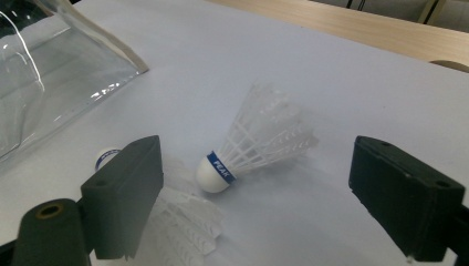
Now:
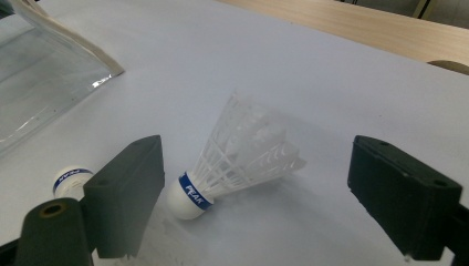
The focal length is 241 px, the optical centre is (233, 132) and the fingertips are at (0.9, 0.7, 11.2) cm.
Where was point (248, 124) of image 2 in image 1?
[270, 107]
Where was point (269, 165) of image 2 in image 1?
[287, 142]
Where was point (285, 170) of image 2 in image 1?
[301, 147]
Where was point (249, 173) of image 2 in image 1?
[268, 150]
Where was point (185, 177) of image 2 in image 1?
[212, 155]
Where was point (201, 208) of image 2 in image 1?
[227, 182]
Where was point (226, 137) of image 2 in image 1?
[249, 119]
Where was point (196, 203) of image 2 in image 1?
[223, 176]
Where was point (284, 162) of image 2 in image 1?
[300, 139]
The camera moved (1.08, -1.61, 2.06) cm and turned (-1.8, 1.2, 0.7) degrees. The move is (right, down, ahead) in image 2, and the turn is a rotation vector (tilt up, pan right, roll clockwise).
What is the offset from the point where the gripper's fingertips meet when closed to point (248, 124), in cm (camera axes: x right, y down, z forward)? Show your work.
Same point in image 1: (270, 107)
Lens distortion: small
Without the rotation = (270, 107) rotated by (1.8, -1.2, -0.7) degrees = (265, 99)
Parallax in y = 99 − 124 = -25 px
Pixels from centre = 99 − 132 = -33 px
Depth = (focal length × move down − pixels from centre × move ahead) / parallax = (241 × (-1.61) − (-33) × 2.06) / (-25) = (-388.01 − (-67.98)) / (-25) = -320.03 / (-25) = 12.8 cm
Right of the camera = (x − centre x) × depth / focal length = (248 − 233) × 12.8 / 241 = 0.8 cm
Down from the camera = (y − centre y) × depth / focal length = (124 − 132) × 12.8 / 241 = -0.4 cm
Offset = (right, down, depth) − fingertips = (0.8, -0.4, 12.8) − (0.9, 0.7, 11.2) = (-0.1, -1.1, 1.6) cm
Between the fingers? no
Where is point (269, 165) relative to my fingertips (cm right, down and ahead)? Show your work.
Same point in image 1: (287, 142)
Lens distortion: small
Without the rotation = (287, 142) rotated by (1.8, -1.2, -0.7) degrees = (282, 134)
Parallax in y = 134 − 165 = -31 px
Pixels from centre = 134 − 132 = 2 px
Depth = (focal length × move down − pixels from centre × move ahead) / parallax = (241 × (-1.61) − 2 × 2.06) / (-31) = (-388.01 − 4.12) / (-31) = -392.13 / (-31) = 12.6 cm
Right of the camera = (x − centre x) × depth / focal length = (269 − 233) × 12.6 / 241 = 1.9 cm
Down from the camera = (y − centre y) × depth / focal length = (165 − 132) × 12.6 / 241 = 1.7 cm
Offset = (right, down, depth) − fingertips = (1.9, 1.7, 12.6) − (0.9, 0.7, 11.2) = (1.0, 1.0, 1.4) cm
Between the fingers? maybe
